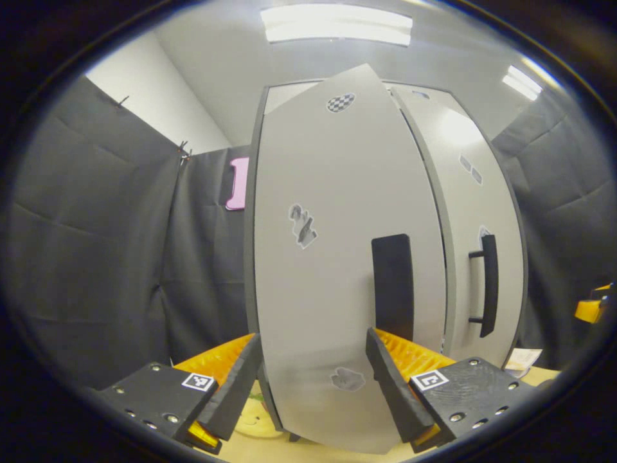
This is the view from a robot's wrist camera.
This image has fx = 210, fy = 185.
What depth would a depth sensor at the camera report for the spot at (188, 184)? -> 109.7 cm.
Range to the spot at (191, 291)? -> 90.7 cm.
When you look at this picture and think about how far things are from the camera, which would you say is nearer, the spot at (154, 178) or the spot at (147, 297)? -> The spot at (147, 297).
Tell me which of the spot at (286, 85) and the spot at (225, 211) is more distant from the lens. -> The spot at (225, 211).
Give me the depth of the spot at (204, 198). -> 110.7 cm.
Tell me how far it is between the spot at (147, 297) and the spot at (188, 184). -> 78.4 cm.
